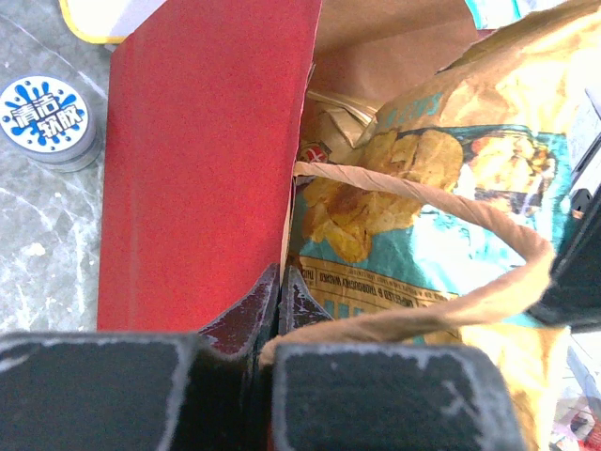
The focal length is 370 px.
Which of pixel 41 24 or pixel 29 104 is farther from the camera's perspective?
pixel 41 24

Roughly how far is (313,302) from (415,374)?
0.229 ft

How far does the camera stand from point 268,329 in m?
0.085

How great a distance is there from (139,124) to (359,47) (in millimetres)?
161

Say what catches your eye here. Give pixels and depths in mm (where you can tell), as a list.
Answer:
- round labelled tin [47,113]: 276 mm
- twisted paper handle [488,226]

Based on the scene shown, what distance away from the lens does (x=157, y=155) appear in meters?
0.237

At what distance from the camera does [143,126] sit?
0.256m

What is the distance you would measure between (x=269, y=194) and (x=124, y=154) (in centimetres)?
19.3

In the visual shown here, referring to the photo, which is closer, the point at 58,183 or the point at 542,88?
the point at 542,88

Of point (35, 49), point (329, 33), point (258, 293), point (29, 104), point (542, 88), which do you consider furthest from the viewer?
point (35, 49)

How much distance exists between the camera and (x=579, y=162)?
2.151 ft

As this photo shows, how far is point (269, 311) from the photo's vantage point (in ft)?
0.311

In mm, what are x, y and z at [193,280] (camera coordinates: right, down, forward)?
(-55, 27, 192)

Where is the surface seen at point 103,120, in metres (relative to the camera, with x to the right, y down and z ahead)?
(-0.191, -0.104, 0.355)

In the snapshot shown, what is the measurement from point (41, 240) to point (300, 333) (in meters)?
0.347

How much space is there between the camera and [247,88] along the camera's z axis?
161mm

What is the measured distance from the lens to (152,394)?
32mm

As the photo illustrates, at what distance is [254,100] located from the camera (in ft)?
0.519
